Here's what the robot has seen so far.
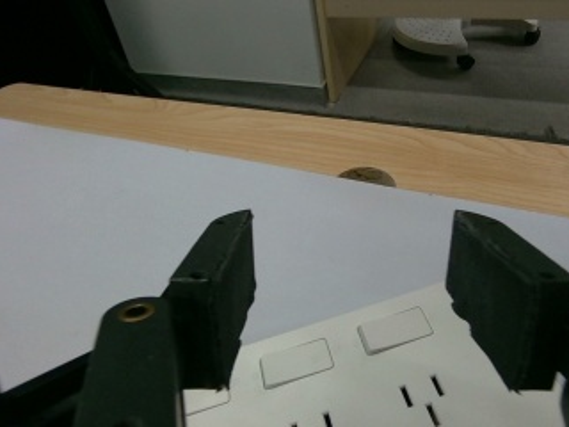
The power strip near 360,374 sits 15 cm from the camera.
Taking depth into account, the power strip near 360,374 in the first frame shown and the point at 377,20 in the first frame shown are 191 cm apart.
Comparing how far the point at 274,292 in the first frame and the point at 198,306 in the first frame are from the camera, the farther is the point at 274,292 in the first frame.
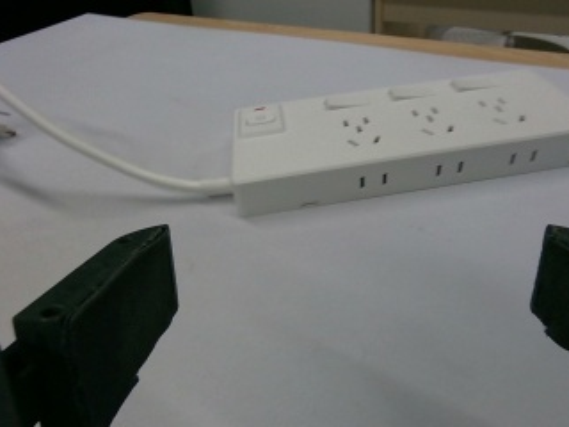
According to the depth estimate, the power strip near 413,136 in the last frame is 21 cm from the camera.
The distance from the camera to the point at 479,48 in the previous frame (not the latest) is 161 cm.
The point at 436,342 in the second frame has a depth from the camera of 15 cm.
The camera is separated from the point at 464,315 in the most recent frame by 15 cm.
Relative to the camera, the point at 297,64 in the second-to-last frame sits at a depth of 143 cm.
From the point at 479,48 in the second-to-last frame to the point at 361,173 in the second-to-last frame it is 167 cm.
